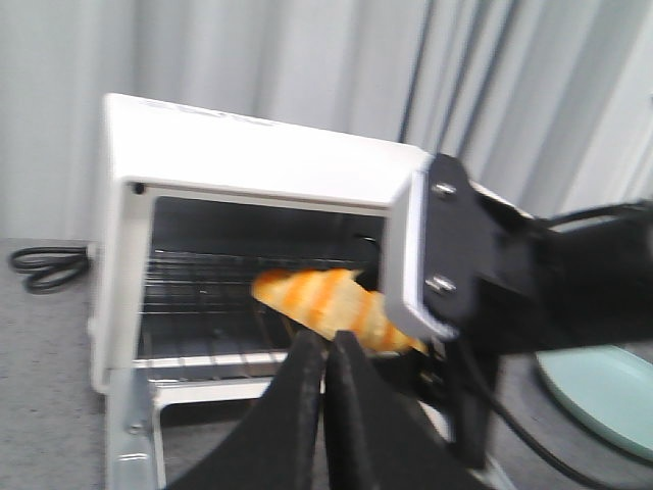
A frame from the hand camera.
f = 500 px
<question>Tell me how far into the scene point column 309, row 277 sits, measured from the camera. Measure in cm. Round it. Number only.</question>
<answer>43</answer>
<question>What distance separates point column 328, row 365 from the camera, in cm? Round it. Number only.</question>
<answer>10</answer>
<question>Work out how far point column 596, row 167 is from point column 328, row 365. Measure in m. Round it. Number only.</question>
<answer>0.98</answer>
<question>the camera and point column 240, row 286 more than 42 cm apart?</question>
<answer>yep</answer>
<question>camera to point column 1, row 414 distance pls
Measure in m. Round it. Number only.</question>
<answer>0.37</answer>
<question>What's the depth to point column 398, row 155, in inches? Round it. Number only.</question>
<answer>21</answer>
